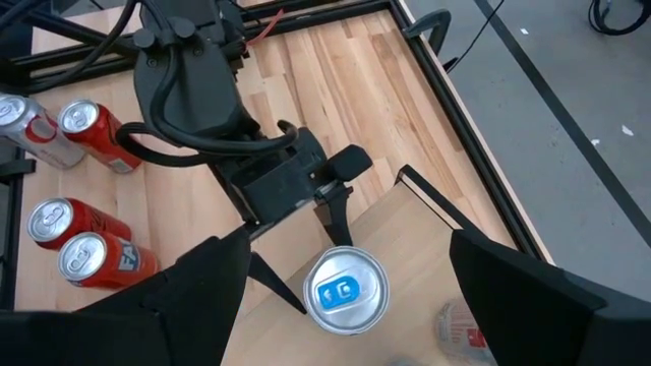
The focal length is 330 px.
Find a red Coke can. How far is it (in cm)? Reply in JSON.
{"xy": [103, 262], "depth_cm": 36.6}
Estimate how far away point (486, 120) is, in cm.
158.9
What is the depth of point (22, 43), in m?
0.651
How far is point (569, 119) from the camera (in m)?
1.585
